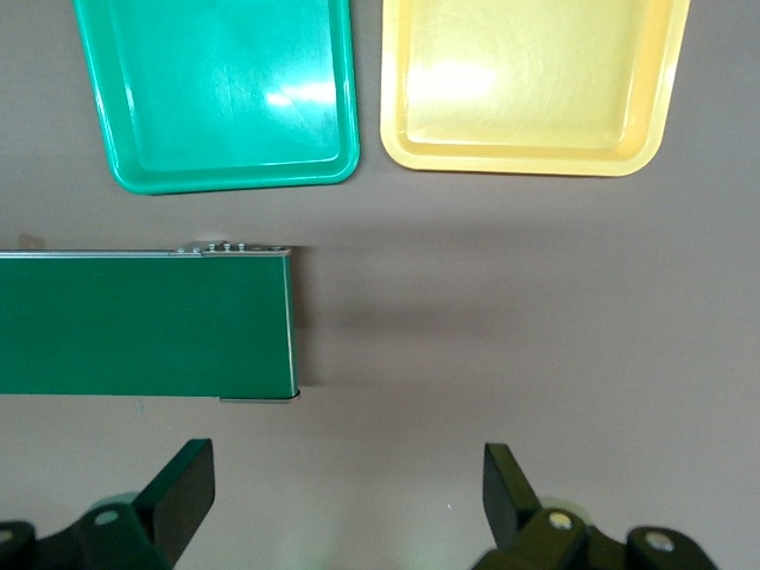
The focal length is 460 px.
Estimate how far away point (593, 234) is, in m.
0.481
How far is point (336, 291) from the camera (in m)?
0.512
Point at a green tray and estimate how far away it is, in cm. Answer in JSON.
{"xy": [222, 95], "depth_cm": 45.7}
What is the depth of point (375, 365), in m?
0.535
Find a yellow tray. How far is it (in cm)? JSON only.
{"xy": [500, 86], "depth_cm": 44.3}
